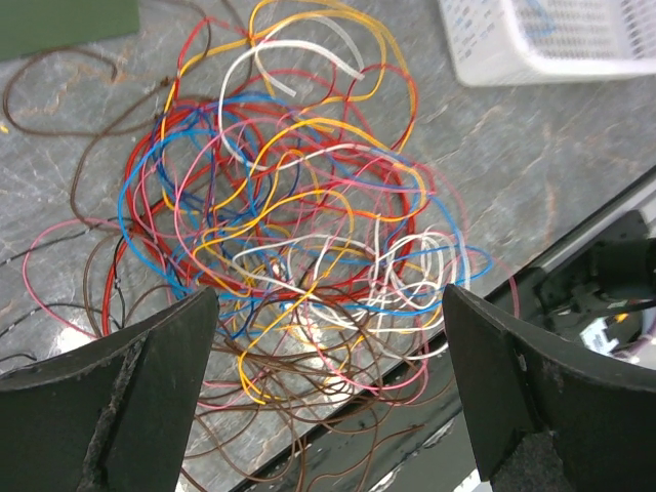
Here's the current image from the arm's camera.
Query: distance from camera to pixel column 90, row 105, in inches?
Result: About 10.8 inches from the camera.
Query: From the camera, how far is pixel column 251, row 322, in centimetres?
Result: Roughly 29.5 centimetres from the viewpoint.
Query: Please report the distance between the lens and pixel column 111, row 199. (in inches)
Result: 10.8 inches or so.
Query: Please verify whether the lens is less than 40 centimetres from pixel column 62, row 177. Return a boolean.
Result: true
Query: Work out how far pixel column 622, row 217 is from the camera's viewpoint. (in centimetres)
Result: About 46.5 centimetres.
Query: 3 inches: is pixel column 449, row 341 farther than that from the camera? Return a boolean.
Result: true
